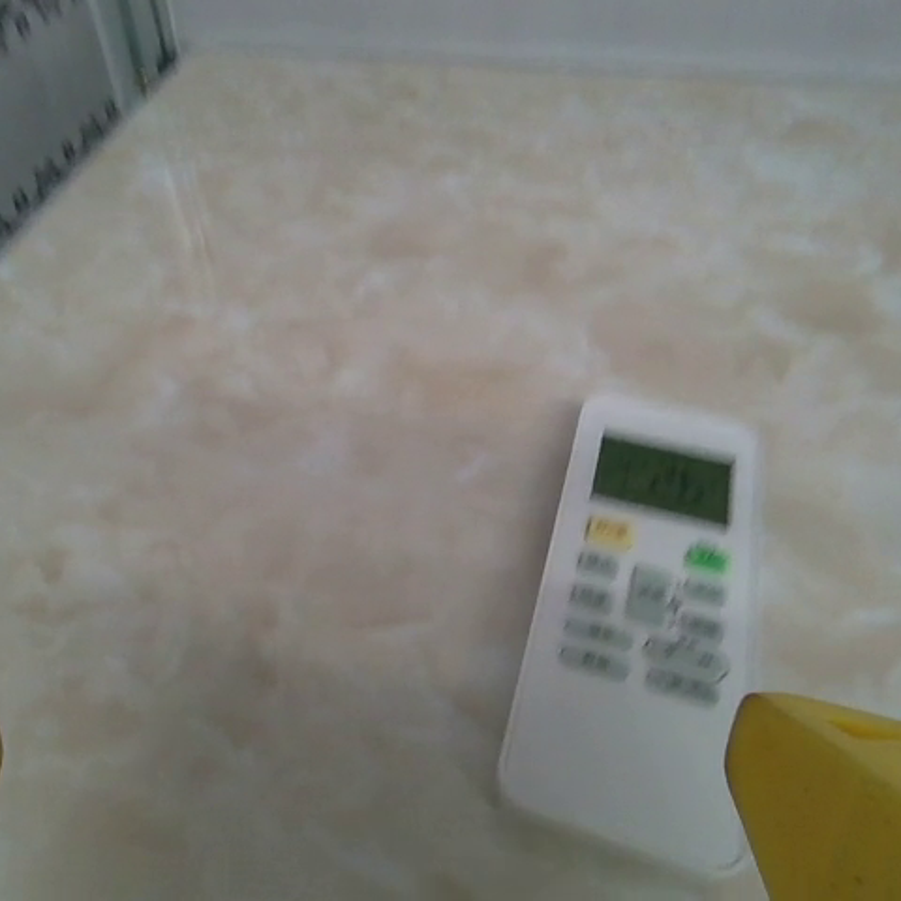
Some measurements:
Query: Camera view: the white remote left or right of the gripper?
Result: right
